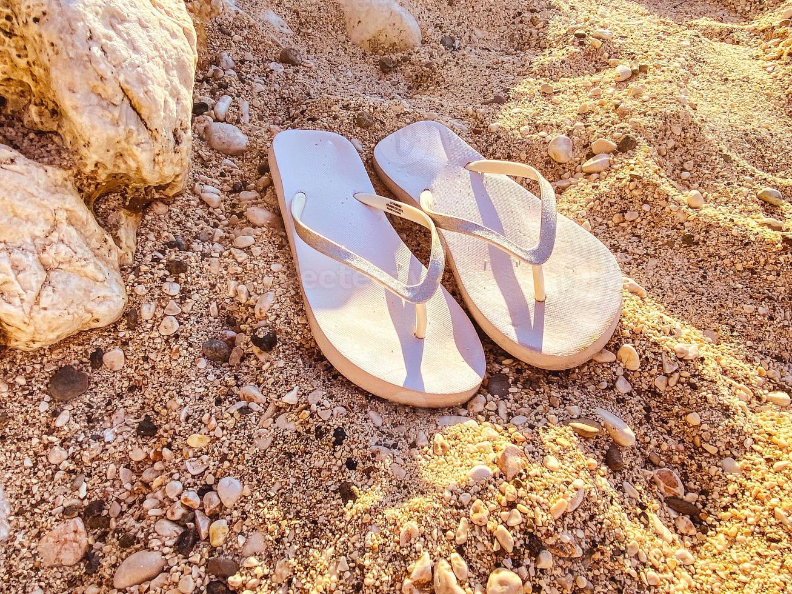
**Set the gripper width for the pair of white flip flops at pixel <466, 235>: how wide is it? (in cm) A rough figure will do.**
20 cm

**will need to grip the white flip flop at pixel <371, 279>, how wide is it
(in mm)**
112 mm

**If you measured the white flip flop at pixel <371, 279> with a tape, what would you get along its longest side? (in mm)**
232 mm

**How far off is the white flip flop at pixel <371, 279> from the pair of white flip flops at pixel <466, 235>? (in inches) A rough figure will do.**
3 in

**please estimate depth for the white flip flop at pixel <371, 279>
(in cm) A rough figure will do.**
43 cm

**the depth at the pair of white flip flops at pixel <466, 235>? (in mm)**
456 mm

